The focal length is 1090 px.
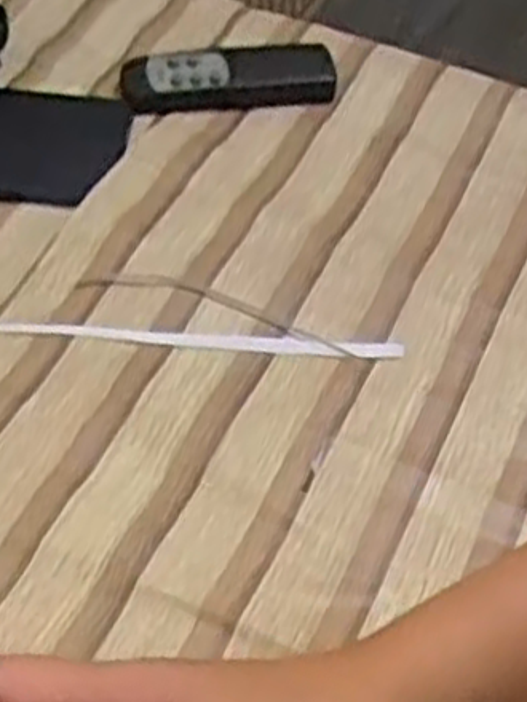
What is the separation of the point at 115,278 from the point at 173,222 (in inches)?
1.68

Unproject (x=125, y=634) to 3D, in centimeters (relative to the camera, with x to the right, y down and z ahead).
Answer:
(-5.1, 10.4, 39.4)

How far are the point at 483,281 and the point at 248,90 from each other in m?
0.171

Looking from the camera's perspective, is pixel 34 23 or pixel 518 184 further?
pixel 34 23

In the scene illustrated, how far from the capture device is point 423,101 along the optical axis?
2.029 ft

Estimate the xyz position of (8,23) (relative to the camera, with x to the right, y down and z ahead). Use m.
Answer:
(-0.136, -0.173, 0.615)

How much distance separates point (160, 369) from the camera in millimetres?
484

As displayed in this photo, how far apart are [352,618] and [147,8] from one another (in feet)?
1.374

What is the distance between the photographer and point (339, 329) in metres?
0.502

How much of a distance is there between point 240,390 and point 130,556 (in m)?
0.098

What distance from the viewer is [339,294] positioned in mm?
515

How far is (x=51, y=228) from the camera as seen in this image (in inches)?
20.65

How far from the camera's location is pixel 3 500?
0.425 metres

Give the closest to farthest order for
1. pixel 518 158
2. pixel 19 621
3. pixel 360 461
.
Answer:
pixel 19 621 → pixel 360 461 → pixel 518 158

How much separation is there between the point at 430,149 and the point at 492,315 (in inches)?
4.98

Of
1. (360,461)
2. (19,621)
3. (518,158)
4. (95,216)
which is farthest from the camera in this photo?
(518,158)

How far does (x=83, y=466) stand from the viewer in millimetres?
443

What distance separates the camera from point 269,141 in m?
0.597

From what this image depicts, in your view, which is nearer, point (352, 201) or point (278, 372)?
point (278, 372)

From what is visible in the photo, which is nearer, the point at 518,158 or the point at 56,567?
the point at 56,567

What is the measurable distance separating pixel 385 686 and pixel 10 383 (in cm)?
22.8

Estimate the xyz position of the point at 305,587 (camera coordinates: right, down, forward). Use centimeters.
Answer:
(1.6, 9.0, 40.9)

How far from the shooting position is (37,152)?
1.843 feet
